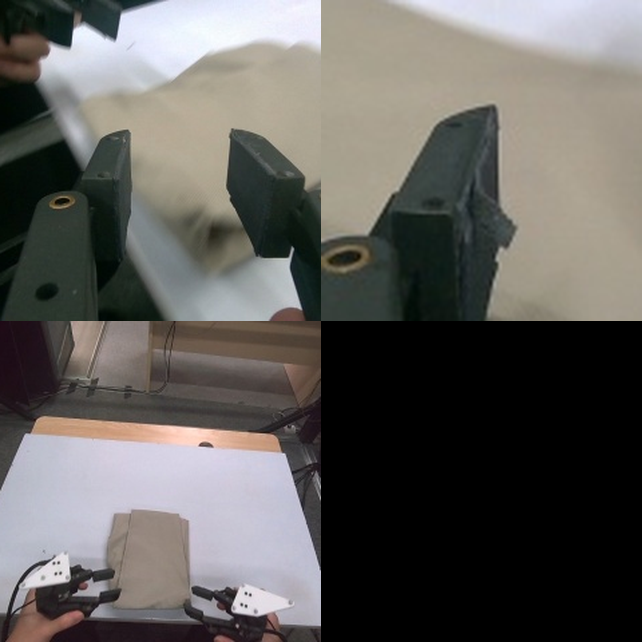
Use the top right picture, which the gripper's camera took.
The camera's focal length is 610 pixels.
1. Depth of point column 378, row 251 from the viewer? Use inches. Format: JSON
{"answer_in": 2.9}
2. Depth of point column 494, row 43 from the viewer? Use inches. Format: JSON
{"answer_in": 12.6}
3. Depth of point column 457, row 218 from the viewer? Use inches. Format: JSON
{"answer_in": 3.0}
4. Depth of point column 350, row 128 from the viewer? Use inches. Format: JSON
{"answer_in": 9.6}
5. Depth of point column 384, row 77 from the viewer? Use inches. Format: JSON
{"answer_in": 10.8}
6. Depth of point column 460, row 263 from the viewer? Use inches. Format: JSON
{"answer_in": 3.0}
